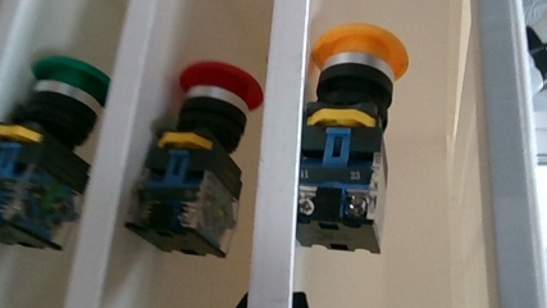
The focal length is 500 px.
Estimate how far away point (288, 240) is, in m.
0.139
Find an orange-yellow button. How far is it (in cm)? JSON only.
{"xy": [347, 150], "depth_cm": 16.8}
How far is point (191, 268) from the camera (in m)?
0.207
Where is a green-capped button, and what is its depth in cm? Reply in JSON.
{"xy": [39, 155], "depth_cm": 19.0}
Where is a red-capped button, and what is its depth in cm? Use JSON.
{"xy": [199, 166], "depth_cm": 18.6}
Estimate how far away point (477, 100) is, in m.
0.147
